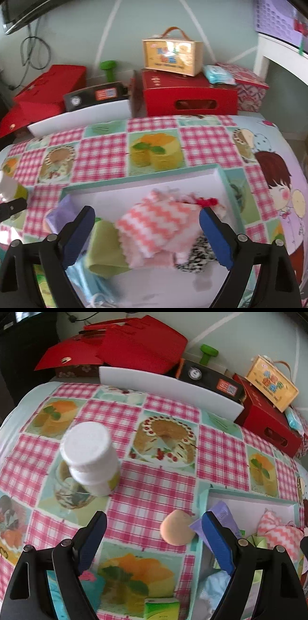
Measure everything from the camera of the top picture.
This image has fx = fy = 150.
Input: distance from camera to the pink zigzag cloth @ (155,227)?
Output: It's roughly 13.6 cm from the lens.
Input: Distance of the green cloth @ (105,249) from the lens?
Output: The depth is 13.3 cm.
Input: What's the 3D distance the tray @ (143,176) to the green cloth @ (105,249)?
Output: Approximately 13.0 cm.
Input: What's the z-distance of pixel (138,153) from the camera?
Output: Close to 30.0 cm.
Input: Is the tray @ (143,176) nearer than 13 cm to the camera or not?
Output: Nope.
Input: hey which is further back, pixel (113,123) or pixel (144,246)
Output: Looks like pixel (113,123).
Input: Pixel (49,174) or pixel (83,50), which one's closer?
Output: Pixel (49,174), by the look of it.
